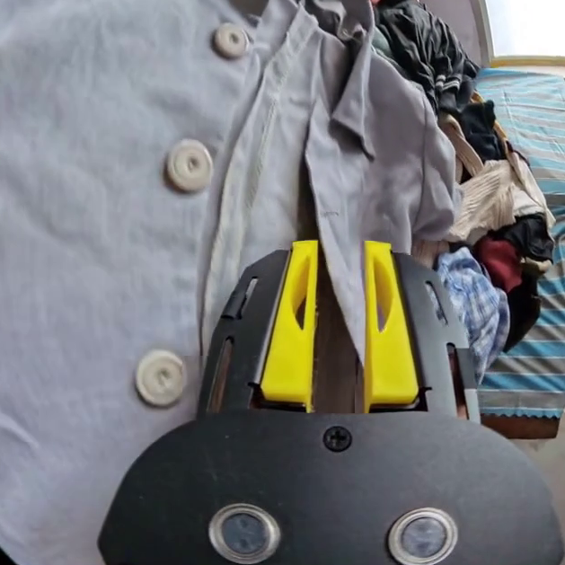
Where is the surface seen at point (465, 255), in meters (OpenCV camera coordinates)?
(0.370, -0.047, 0.425)

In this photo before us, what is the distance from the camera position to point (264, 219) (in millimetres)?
166

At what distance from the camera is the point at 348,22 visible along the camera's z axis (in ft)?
0.61

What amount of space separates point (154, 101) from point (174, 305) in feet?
0.33

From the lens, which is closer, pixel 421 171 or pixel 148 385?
pixel 148 385

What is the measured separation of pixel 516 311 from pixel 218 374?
40.03 inches

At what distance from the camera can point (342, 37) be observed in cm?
19.4

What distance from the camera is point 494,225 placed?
19.98 inches

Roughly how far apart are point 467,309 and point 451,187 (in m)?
0.24

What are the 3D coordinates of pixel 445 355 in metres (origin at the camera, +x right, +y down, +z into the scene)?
(0.049, 0.024, 0.066)

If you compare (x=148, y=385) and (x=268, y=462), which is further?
(x=148, y=385)

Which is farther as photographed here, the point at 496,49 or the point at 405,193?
the point at 496,49

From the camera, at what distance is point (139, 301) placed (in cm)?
10.8

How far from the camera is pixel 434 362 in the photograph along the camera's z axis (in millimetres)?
65

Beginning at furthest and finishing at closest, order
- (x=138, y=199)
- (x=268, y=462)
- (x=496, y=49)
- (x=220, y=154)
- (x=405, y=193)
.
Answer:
(x=496, y=49)
(x=405, y=193)
(x=220, y=154)
(x=138, y=199)
(x=268, y=462)

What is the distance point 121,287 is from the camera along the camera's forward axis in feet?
0.33

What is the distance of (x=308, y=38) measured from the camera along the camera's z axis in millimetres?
170

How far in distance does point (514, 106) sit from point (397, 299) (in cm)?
184.2

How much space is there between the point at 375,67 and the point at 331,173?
6.96 inches

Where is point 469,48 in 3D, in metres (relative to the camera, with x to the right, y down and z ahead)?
(1.213, -1.592, 0.912)

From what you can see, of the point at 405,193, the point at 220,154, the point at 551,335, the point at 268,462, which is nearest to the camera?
the point at 268,462

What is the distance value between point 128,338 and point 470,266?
555mm

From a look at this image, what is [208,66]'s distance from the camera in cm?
11.4
